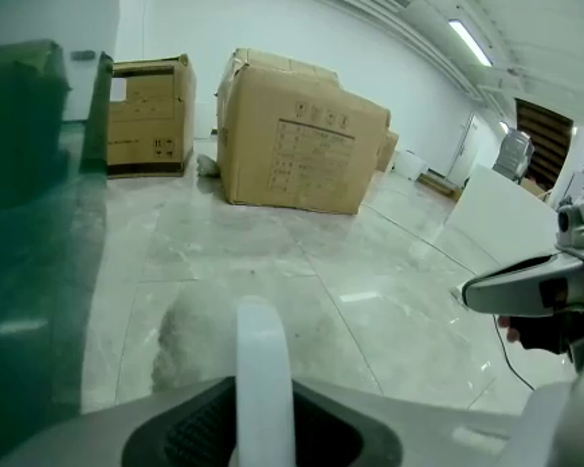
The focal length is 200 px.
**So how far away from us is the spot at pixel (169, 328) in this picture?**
0.258 metres

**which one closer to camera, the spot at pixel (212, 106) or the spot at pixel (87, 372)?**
the spot at pixel (87, 372)

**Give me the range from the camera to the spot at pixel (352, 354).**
0.309 metres

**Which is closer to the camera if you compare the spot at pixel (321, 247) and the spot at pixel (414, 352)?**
the spot at pixel (414, 352)

